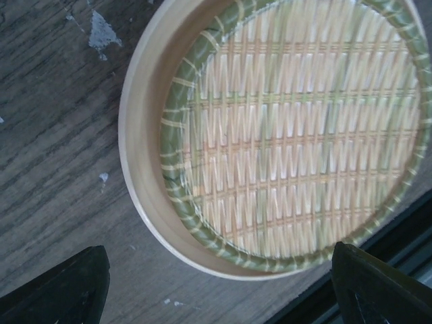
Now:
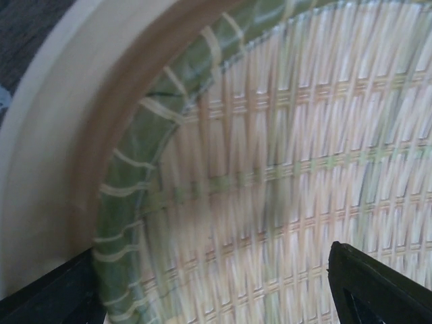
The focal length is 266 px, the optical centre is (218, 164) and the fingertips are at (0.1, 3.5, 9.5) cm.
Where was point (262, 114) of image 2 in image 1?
[263, 55]
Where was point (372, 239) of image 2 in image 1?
[333, 163]
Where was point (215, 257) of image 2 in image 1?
[227, 150]
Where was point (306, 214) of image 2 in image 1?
[287, 134]
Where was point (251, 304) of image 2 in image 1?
[247, 194]
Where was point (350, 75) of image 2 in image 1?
[316, 39]
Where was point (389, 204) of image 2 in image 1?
[344, 137]
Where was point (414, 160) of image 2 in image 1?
[360, 106]
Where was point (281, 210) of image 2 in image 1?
[271, 127]
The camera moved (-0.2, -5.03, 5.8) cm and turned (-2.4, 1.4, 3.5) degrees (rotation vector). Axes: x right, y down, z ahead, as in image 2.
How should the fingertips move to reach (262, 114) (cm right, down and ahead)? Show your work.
Same point in image 1: (263, 55)
Lens distortion: small
Corrected for the turn = (263, 55) rotated by (2.4, -1.4, -3.5) degrees = (250, 40)
Disparity in y = 40 - 114 = -74 px
Pixels from centre = 40 - 164 = -124 px
Depth = (focal length * move down - pixels from centre * move ahead) / disparity = (266 * (-5.03) - (-124) * 5.8) / (-74) = (-1337.98 - (-719.2)) / (-74) = -618.78 / (-74) = 8.4 cm
Right of the camera = (x - centre x) * depth / focal length = (262 - 218) * 8.4 / 266 = 1.4 cm
Down from the camera = (y - centre y) * depth / focal length = (114 - 164) * 8.4 / 266 = -1.6 cm
Offset = (right, down, depth) - fingertips = (1.4, -1.6, 8.4) - (0.1, 3.5, 9.5) = (1.3, -5.1, -1.1) cm
Would the fingertips close on that exact spot? no
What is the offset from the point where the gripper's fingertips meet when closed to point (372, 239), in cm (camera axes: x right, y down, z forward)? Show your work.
Same point in image 1: (333, 163)
Lens distortion: small
Corrected for the turn = (333, 163) rotated by (2.4, -1.4, -3.5) degrees = (325, 145)
Disparity in y = 145 - 239 = -94 px
Pixels from centre = 145 - 164 = -19 px
Depth = (focal length * move down - pixels from centre * move ahead) / disparity = (266 * (-5.03) - (-19) * 5.8) / (-94) = (-1337.98 - (-110.2)) / (-94) = -1227.78 / (-94) = 13.1 cm
Right of the camera ≈ 7.7 cm
Down from the camera ≈ 3.8 cm
Offset = (right, down, depth) - fingertips = (7.7, 3.8, 13.1) - (0.1, 3.5, 9.5) = (7.6, 0.3, 3.6) cm
Would the fingertips close on that exact spot? no
